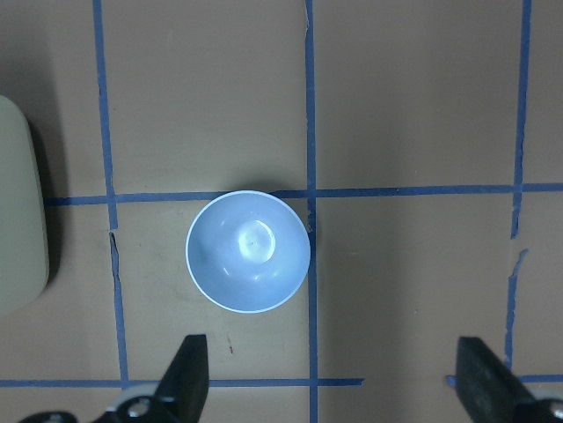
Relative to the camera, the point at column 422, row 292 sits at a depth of 51 cm.
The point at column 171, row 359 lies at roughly 55 cm from the camera.
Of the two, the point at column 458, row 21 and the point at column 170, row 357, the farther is the point at column 170, row 357.
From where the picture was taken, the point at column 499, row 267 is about 50 cm away.
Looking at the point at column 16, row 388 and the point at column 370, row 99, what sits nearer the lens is the point at column 370, row 99.
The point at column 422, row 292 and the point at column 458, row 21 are 31 cm apart.
